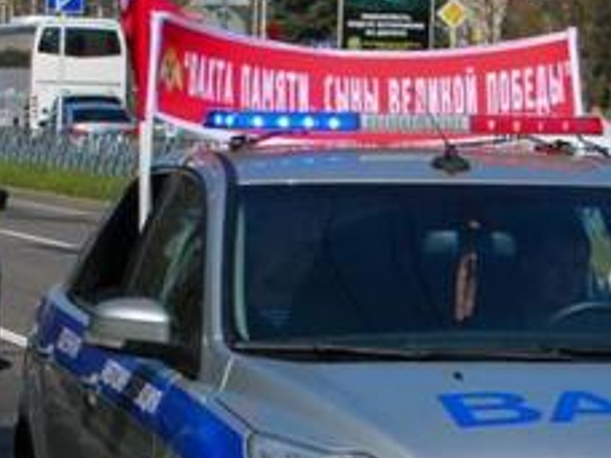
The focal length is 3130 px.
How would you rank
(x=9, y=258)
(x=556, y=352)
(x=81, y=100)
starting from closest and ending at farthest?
(x=556, y=352)
(x=9, y=258)
(x=81, y=100)

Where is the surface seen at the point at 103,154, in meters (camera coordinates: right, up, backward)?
(-3.57, 1.32, -55.21)

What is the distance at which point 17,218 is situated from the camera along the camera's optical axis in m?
44.3

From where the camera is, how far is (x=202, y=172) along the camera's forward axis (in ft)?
29.1

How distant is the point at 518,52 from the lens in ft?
40.2

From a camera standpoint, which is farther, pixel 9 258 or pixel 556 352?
pixel 9 258

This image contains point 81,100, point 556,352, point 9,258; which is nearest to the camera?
point 556,352

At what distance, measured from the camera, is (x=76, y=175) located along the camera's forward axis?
55471 mm

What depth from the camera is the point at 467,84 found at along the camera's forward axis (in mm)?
12169

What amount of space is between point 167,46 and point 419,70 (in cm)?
99

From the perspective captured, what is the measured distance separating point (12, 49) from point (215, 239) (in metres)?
71.6

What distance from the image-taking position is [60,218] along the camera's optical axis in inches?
1784

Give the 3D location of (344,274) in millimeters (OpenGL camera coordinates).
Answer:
(103, -121, -8292)

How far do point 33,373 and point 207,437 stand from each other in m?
2.42

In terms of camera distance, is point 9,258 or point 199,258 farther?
point 9,258

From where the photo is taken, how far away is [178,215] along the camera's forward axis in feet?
29.5

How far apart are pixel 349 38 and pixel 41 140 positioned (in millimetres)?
6700

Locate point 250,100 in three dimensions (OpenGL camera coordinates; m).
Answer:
(-0.22, 0.50, -12.31)

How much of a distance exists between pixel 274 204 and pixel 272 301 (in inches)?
15.3

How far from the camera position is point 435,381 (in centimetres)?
761

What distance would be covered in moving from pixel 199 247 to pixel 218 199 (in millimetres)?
142

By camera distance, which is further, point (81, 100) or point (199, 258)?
point (81, 100)

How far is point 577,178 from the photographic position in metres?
8.73
